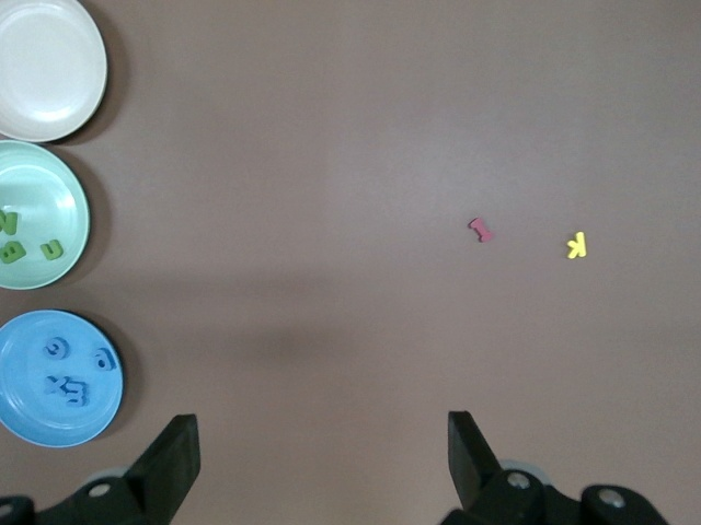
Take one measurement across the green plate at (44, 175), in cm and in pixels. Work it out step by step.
Physical span ≈ 18.3 cm
Opposite edges: (45, 149), (45, 286)
Span in the image = 286 − 149 = 137 px
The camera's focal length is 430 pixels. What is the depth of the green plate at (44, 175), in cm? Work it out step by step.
Distance = focal length × physical span ÷ span in the image = 430 × 18.3 ÷ 137 = 57.4 cm
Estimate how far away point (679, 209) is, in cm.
55.1
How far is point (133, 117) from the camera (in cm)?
56.6
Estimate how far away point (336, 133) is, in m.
0.558
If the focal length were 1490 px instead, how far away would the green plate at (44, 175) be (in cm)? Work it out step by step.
Distance = focal length × physical span ÷ span in the image = 1490 × 18.3 ÷ 137 = 199.0 cm
